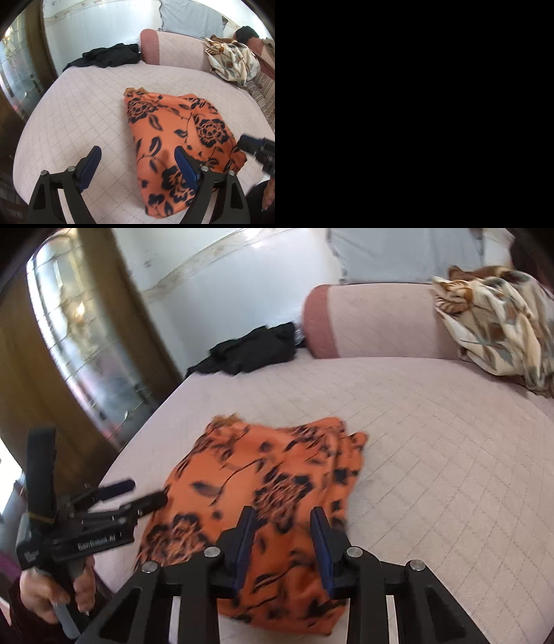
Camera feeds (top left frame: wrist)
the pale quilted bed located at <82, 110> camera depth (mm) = 288
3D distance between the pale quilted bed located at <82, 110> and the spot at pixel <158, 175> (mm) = 271
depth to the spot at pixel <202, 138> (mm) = 175
